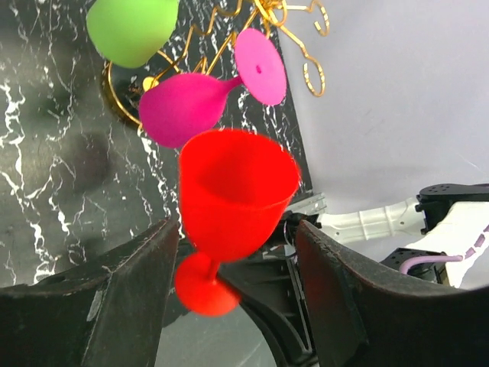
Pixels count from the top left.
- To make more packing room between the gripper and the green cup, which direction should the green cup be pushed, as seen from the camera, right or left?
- left
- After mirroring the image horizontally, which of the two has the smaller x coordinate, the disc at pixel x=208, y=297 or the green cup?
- the disc
